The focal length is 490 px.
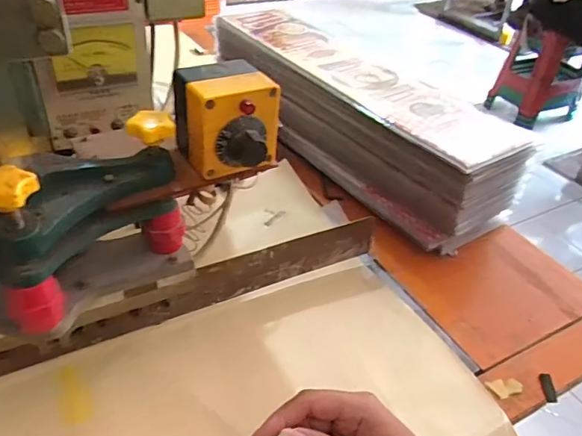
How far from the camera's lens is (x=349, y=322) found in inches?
21.27

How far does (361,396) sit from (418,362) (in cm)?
13.9

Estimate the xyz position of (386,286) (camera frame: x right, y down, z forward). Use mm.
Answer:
(114, 82, 591)

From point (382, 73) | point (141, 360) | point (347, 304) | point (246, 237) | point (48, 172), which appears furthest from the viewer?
point (382, 73)

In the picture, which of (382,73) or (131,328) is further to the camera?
(382,73)

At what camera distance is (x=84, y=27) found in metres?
0.562

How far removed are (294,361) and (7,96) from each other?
34.6 cm

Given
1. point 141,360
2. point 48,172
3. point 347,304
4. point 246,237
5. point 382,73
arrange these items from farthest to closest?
1. point 382,73
2. point 246,237
3. point 347,304
4. point 141,360
5. point 48,172

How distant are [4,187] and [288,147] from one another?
55.5cm

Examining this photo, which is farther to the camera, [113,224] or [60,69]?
[60,69]

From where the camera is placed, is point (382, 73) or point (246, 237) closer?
point (246, 237)

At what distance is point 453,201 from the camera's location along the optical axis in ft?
1.936

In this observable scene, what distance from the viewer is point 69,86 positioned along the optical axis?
58.2 centimetres

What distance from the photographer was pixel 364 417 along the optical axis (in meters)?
0.382

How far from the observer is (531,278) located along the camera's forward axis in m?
0.657

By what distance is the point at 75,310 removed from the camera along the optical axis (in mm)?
390

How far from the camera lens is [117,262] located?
1.521ft

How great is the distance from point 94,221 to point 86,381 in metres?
0.188

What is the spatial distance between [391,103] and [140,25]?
0.332 m

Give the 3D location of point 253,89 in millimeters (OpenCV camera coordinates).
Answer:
(-30, -104, 396)

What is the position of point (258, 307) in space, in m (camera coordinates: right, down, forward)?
(-0.035, 0.099, 0.539)

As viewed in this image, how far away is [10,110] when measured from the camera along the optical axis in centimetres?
30.4

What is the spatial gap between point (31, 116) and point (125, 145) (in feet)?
0.466
